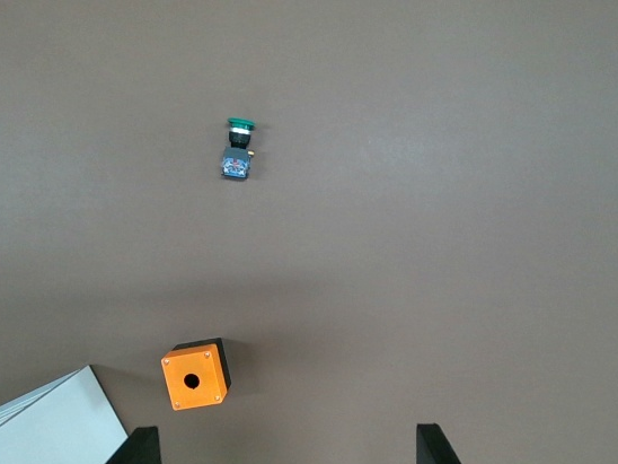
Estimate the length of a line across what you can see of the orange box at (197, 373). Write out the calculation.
Actual span ≈ 8.7 cm
Edge pixels: (164, 379), (226, 369)
Span in pixels = sqrt((226 - 164)^2 + (379 - 369)^2) = 63 px
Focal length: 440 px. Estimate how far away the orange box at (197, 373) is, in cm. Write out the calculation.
Distance = focal length * actual span / span in pixels = 440 * 8.7 / 63 = 60.8 cm
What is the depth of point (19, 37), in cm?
60.4
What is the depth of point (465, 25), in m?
0.587
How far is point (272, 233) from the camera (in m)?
0.639
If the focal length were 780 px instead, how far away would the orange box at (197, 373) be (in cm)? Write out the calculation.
Distance = focal length * actual span / span in pixels = 780 * 8.7 / 63 = 107.7 cm
